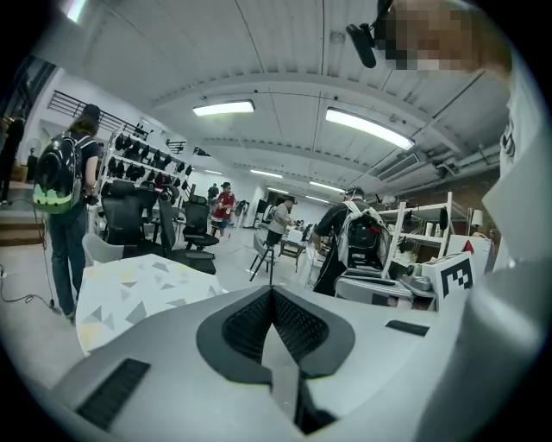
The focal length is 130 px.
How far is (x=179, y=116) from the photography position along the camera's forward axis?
88.84 inches

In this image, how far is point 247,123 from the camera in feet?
7.85

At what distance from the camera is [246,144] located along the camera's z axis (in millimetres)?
3253

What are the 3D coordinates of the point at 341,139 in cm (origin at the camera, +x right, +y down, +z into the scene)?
(132.7, -159.2, 212.2)

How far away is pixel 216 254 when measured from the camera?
2600 millimetres

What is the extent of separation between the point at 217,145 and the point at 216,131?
0.53m

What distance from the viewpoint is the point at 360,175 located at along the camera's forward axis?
3.16 m

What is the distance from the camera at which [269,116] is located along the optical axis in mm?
2080

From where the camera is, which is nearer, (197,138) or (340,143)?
(340,143)

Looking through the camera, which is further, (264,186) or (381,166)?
(264,186)

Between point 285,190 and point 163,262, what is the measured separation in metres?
4.49

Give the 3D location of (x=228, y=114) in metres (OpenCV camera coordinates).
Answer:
(-0.932, -2.198, 2.158)

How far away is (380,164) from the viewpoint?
2293 mm

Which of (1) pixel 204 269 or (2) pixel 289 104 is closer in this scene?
(1) pixel 204 269

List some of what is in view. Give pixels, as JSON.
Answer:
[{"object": "backpack", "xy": [61, 182]}, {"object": "tablecloth", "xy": [138, 289]}]

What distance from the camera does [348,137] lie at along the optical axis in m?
2.01

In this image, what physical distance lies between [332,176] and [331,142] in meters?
1.81

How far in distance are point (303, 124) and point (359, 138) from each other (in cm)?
106.9
